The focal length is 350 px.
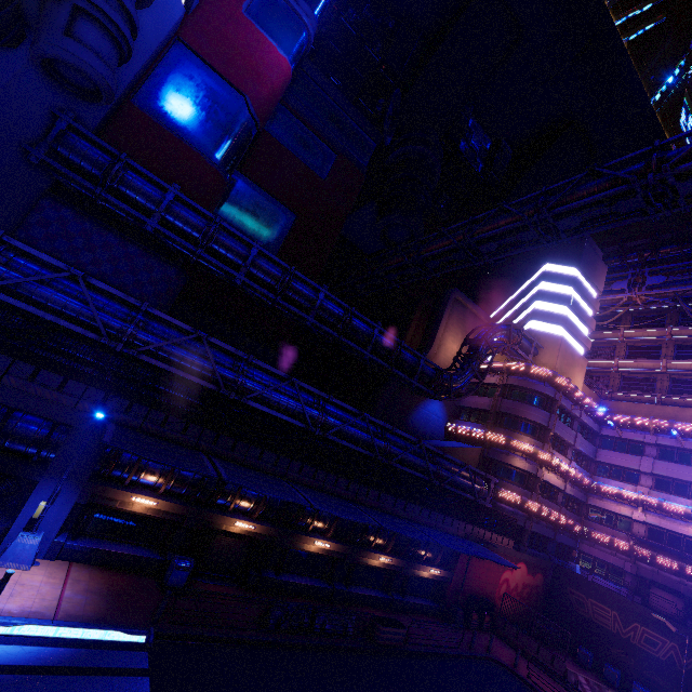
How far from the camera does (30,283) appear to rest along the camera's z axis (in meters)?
12.7

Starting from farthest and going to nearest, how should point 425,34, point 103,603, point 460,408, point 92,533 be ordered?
point 425,34, point 460,408, point 92,533, point 103,603

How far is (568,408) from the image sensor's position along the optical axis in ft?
116

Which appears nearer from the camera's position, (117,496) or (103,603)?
(103,603)

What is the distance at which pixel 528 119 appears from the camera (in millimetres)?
60281

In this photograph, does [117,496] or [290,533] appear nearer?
[117,496]

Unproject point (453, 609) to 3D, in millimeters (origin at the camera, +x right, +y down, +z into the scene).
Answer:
(7783, 19047, 25031)

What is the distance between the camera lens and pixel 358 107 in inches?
2092

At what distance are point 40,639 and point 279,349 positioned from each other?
22.3 meters

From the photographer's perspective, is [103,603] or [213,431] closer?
[103,603]

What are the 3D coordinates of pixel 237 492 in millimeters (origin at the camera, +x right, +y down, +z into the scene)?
(-5580, 7523, 17766)

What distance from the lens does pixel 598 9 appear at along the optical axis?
51000 mm

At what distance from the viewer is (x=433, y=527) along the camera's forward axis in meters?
24.8

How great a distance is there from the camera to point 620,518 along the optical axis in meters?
34.8

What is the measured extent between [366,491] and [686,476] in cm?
3192

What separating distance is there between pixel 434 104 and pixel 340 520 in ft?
191

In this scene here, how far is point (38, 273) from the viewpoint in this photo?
13523mm

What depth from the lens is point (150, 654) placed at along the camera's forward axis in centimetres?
1157

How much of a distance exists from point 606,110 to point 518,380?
5207cm

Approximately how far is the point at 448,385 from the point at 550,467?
14.9 meters

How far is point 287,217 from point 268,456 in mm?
22815

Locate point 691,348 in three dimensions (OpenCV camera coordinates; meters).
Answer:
(42.53, 0.33, 42.59)

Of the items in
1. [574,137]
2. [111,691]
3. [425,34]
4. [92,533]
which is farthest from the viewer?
[574,137]
